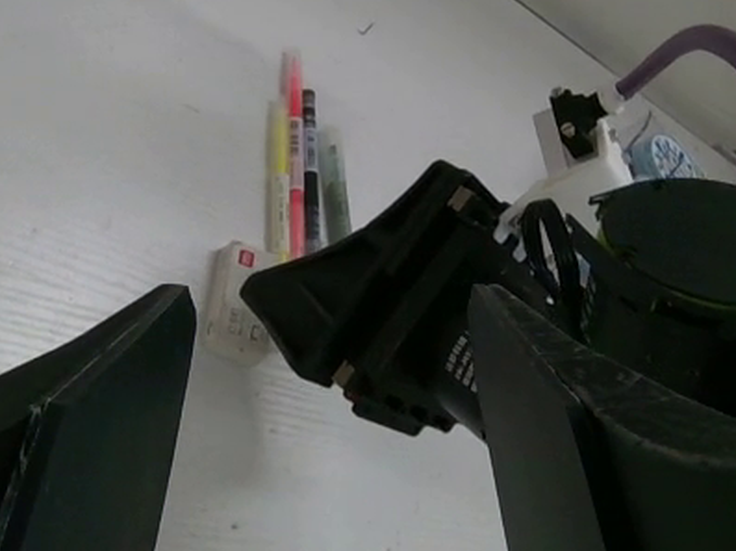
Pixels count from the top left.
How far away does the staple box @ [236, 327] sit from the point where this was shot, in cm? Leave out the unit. 35.4
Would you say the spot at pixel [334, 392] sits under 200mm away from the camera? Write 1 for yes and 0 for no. 0
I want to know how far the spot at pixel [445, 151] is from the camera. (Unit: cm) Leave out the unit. 52.2
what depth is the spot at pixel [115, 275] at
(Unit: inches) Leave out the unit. 13.3
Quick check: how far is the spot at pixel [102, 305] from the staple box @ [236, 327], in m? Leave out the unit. 0.063
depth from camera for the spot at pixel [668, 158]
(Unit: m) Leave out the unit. 0.584
